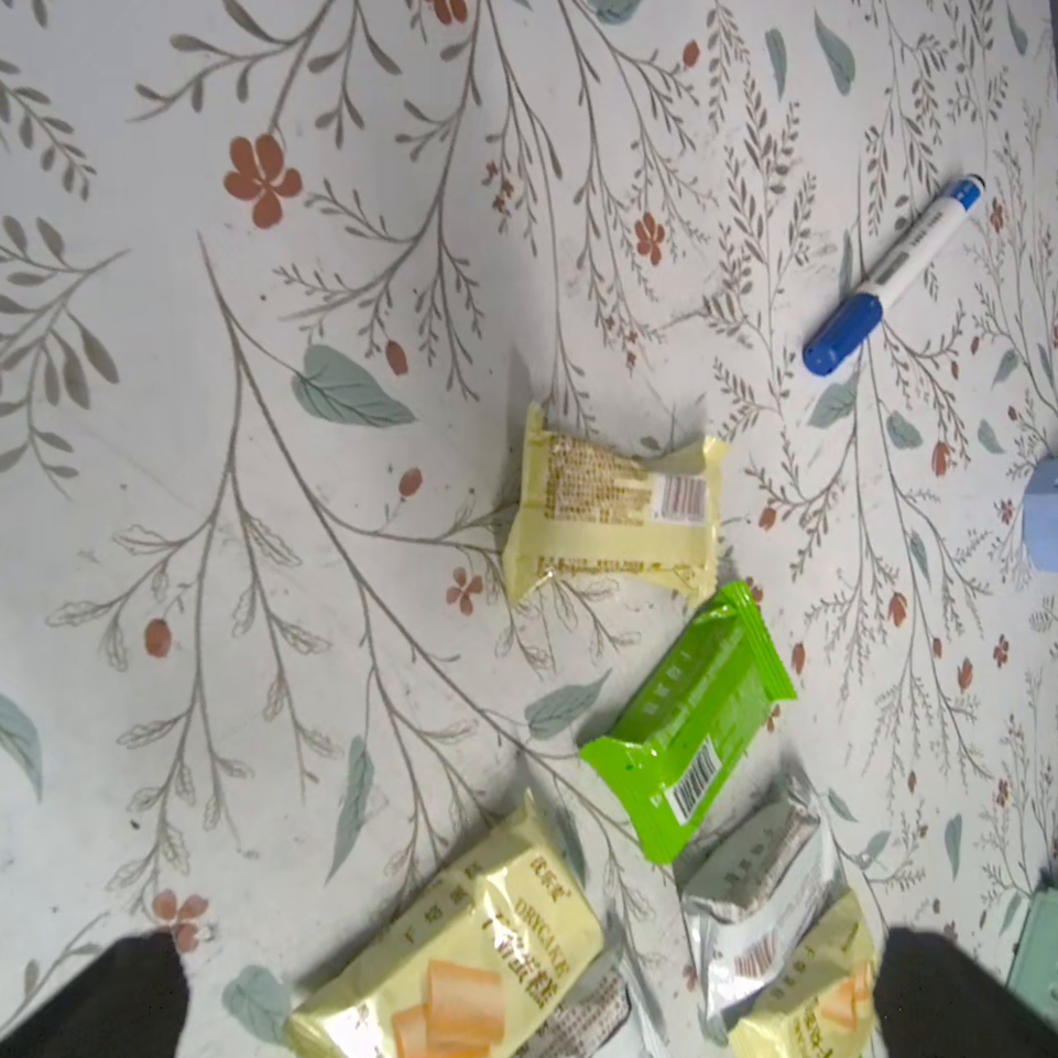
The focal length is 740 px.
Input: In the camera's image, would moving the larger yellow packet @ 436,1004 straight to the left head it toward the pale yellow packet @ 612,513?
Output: no
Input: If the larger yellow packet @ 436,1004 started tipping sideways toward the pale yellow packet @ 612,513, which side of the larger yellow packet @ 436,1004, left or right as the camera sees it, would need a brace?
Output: right
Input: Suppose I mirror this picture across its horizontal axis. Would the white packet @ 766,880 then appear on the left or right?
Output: right
